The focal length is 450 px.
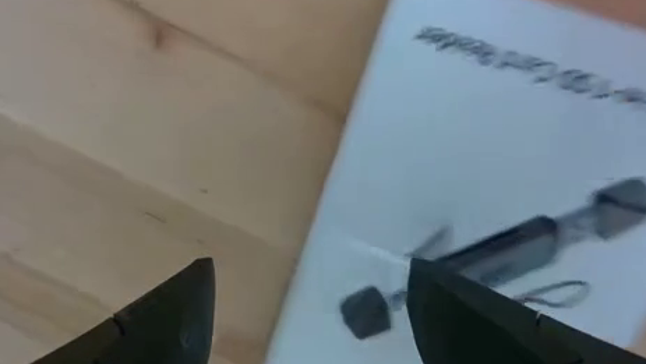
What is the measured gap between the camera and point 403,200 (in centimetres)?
12.8

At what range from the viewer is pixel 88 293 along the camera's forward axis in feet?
0.469

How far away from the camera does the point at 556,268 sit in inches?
5.11

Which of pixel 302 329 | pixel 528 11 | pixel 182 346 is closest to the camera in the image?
pixel 182 346

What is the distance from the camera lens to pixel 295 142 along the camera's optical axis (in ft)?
0.425

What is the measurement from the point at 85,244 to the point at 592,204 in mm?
148

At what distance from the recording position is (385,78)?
121 millimetres

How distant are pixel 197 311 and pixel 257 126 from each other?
61 millimetres

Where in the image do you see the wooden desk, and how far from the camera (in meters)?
(14, 110), 0.130 meters

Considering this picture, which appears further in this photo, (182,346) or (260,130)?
(260,130)

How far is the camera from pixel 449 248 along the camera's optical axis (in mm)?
130

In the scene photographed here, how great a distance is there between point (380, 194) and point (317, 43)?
0.044 meters

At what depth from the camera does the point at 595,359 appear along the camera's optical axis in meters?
0.065

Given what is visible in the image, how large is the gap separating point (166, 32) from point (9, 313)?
0.112 m

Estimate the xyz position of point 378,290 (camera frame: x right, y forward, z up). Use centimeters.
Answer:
(1.6, 13.4, -3.2)

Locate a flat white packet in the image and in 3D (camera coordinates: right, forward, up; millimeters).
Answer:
[515,138], at (49, 122, 11)

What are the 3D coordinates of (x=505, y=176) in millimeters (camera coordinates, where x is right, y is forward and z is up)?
(47, 125, 1)

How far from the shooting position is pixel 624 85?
11.9 cm

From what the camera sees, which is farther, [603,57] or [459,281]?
[603,57]
